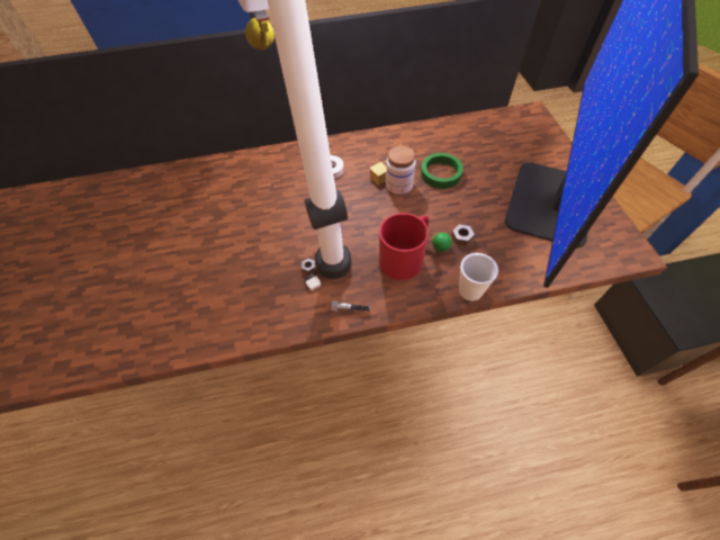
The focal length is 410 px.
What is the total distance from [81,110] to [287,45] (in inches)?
33.37

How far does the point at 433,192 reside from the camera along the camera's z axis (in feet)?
3.125

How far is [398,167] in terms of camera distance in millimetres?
880

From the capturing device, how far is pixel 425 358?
1720 millimetres

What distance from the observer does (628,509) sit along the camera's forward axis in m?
1.406

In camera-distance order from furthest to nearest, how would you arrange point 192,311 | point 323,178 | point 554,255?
point 192,311, point 554,255, point 323,178

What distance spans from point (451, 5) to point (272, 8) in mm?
745

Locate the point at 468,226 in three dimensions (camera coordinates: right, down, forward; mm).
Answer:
(231, -92, 869)

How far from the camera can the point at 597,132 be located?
2.153ft

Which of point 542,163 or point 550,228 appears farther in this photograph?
point 542,163

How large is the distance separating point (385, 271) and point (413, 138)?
0.423 m

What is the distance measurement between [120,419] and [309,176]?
4.943 ft

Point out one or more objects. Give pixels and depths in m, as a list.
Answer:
- nut (462, 231): 0.877 m
- monitor (610, 124): 0.592 m
- mug (403, 237): 0.851 m

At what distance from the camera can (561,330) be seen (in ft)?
5.815

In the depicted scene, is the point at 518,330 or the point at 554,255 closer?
the point at 554,255

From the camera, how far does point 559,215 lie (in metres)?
0.743

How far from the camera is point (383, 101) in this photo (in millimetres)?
1214

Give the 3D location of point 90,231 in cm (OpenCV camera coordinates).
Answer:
(-60.6, -8.7, 91.8)
